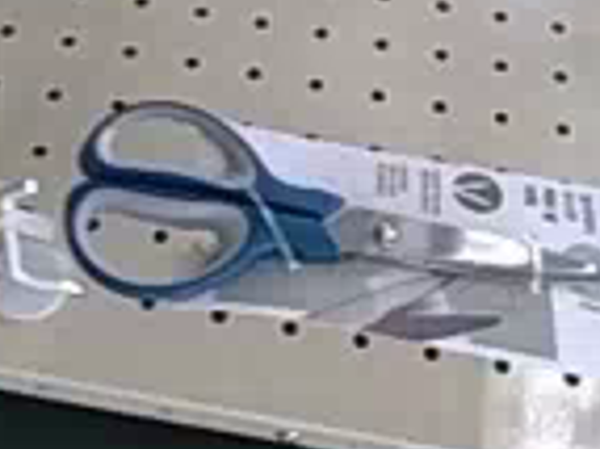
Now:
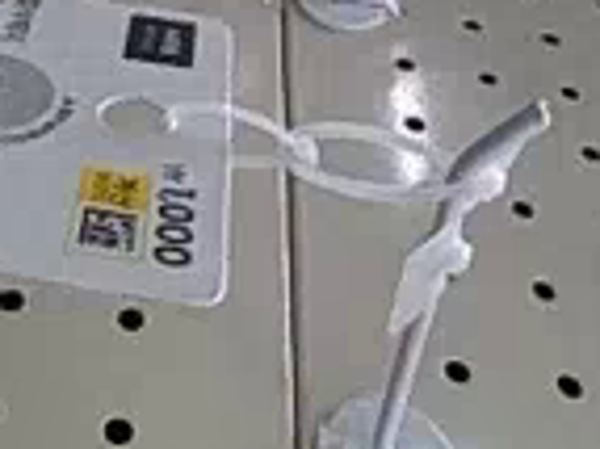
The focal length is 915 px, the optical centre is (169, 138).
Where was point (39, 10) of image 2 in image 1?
[593, 205]
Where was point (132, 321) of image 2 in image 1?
hidden
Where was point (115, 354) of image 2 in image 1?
hidden
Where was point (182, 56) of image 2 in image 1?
out of view
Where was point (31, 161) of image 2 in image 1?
out of view
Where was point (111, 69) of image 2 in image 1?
out of view
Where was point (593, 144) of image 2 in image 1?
out of view
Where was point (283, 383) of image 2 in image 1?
out of view
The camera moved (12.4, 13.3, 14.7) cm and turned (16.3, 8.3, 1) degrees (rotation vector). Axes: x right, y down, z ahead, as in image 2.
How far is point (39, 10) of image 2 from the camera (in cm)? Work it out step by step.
In image 1: (593, 205)
Lens distortion: small
Corrected for the turn = (593, 205) rotated by (-16.3, -8.3, -1) degrees = (464, 462)
Disparity in y = 462 - 10 = 452 px
Pixels from centre = 462 - 138 = 324 px
Depth = (focal length × move down - pixels from centre × move ahead) / disparity = (915 × 13.3 - 324 × 14.7) / 452 = (12169.5 - 4762.8) / 452 = 7406.7 / 452 = 16.4 cm
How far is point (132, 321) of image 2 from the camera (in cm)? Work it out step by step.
In image 1: hidden, so can't triangulate
Estimated depth ≈ 21.9 cm
